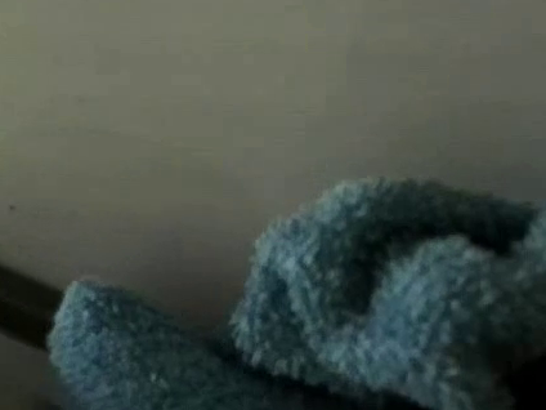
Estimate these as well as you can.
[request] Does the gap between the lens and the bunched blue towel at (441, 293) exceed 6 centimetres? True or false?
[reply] True
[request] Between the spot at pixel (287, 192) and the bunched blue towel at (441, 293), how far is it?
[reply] 7.1 centimetres
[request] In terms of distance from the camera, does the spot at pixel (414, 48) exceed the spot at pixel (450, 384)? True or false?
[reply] True
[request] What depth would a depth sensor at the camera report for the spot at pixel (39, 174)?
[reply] 21.4 centimetres
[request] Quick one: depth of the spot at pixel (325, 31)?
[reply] 18.9 centimetres
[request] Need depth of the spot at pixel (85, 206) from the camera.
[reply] 21.5 centimetres
